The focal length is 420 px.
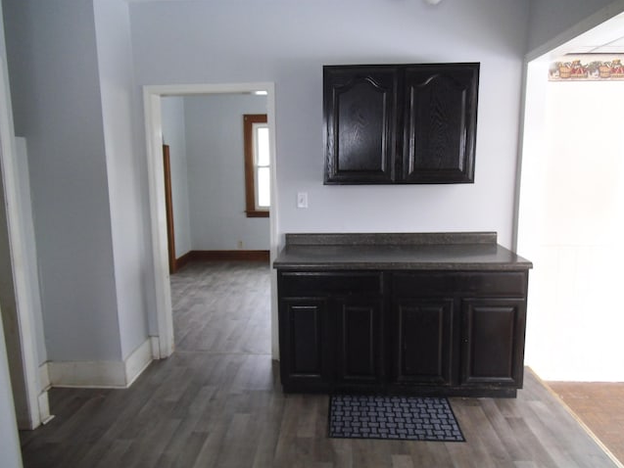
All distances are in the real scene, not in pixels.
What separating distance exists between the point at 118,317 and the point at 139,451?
915 mm

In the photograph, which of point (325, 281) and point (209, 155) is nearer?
point (325, 281)

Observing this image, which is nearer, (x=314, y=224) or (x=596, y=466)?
(x=596, y=466)

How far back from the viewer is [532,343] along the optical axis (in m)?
3.18

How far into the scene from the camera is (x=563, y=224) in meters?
3.26

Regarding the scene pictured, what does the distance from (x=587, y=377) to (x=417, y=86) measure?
273cm

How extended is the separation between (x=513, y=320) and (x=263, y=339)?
201cm

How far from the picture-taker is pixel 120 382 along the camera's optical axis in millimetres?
2869

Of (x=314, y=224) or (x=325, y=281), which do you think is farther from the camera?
(x=314, y=224)

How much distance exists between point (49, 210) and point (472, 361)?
2820 millimetres

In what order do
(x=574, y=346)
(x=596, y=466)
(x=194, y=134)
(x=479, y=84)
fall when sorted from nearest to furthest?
(x=596, y=466) → (x=479, y=84) → (x=574, y=346) → (x=194, y=134)

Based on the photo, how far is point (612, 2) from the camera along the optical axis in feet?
6.46

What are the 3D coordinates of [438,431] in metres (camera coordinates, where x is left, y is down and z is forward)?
(-0.69, 1.09, 2.33)

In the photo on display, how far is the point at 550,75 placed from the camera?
311 centimetres

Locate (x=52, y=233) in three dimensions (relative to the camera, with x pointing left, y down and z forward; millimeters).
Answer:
(1675, -3, 2740)

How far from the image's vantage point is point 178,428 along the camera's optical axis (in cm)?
242

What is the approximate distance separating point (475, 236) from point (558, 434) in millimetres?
1303

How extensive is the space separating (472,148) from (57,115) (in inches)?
102

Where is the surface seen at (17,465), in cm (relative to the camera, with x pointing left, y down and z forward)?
(108, 85, 156)

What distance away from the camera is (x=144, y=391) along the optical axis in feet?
9.28

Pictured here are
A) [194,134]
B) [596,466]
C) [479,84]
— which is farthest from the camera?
[194,134]

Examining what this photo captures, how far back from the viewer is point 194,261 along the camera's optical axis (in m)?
6.74

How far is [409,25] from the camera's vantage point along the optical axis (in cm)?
286
